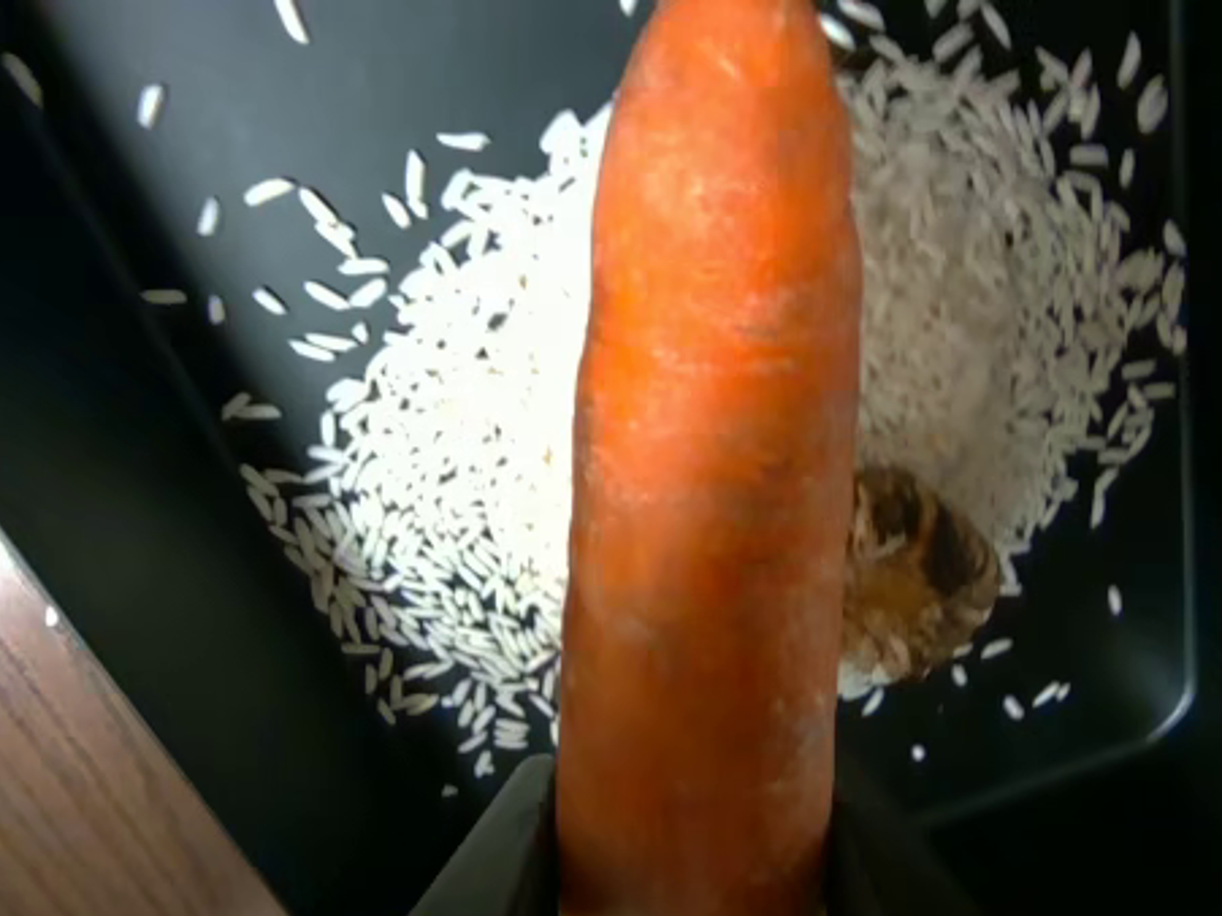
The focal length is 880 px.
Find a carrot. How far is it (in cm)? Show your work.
Location: (719, 383)
Endpoints: (575, 481), (848, 496)
Apparent span = √((848 - 575)² + (496 - 481)²) = 273 px
Real span ≈ 2.3 cm
Depth = focal length × real span / apparent span = 880 × 2.3 / 273 = 7.4 cm
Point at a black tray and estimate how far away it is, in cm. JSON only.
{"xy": [1133, 855], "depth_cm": 19.3}
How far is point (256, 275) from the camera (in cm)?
13.1
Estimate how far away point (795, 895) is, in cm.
7.3
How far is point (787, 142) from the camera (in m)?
0.066
